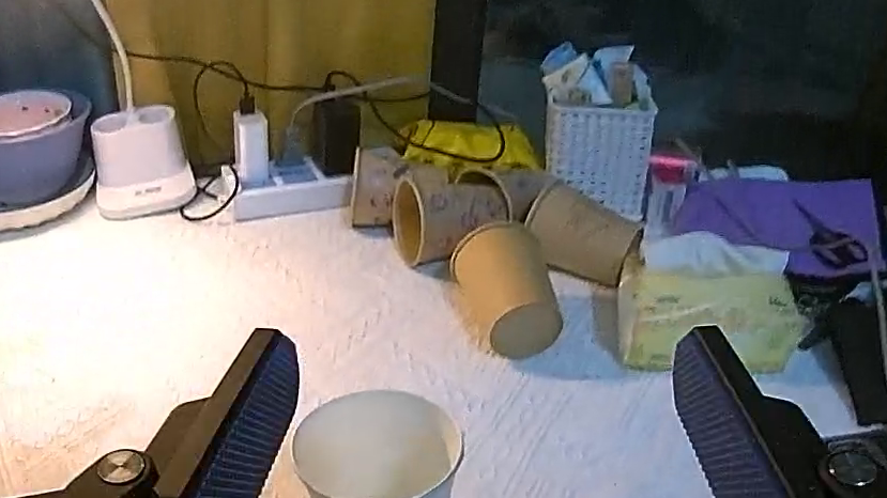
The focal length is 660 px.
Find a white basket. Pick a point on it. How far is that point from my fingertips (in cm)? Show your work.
Where the fingertips would meet: pixel (492, 341), depth ~ 12.9 cm
White basket: pixel (598, 149), depth ~ 60.9 cm
Ahead = object depth - fingertip depth = 60.9 - 12.9 = 48.0 cm
Right of the fingertips ~ 10.3 cm
Down from the fingertips ~ -4.7 cm
Total distance = sqrt(ahead**2 + right**2 + down**2) = sqrt(48.0**2 + 10.3**2 + (-4.7)**2) = 49.3 cm
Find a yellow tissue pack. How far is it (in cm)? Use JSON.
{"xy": [759, 312], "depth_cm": 41.0}
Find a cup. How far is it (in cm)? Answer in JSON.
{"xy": [372, 457], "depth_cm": 28.8}
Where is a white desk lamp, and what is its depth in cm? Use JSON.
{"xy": [140, 153], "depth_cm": 58.8}
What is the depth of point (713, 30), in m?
0.84
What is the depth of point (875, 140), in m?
1.06
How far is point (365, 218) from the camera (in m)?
0.58
